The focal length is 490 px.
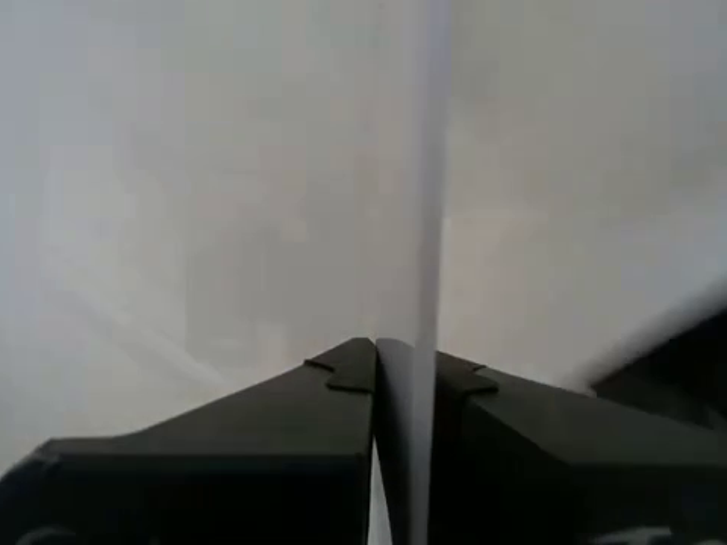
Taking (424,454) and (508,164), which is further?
(508,164)

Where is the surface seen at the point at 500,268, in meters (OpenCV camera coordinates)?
(0.066, -0.002, 0.243)

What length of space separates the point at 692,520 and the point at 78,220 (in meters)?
0.20

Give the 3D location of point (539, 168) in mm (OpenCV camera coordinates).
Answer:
(79, -47, 227)

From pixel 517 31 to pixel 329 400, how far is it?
20.5 cm

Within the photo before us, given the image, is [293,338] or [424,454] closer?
[424,454]

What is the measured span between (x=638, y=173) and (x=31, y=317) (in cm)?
26.4

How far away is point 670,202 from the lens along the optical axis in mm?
220

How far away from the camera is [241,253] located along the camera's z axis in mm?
186

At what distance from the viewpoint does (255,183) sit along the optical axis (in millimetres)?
181

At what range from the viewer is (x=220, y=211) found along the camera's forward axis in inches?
7.21

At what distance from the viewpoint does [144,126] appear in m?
0.18

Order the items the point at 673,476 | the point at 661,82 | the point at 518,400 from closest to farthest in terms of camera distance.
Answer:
the point at 673,476 → the point at 518,400 → the point at 661,82

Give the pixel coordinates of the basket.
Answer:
(405, 305)

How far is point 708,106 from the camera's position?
0.680ft

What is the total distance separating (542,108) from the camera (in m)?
0.22

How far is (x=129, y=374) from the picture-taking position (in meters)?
0.19

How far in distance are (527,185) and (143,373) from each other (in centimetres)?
18.7
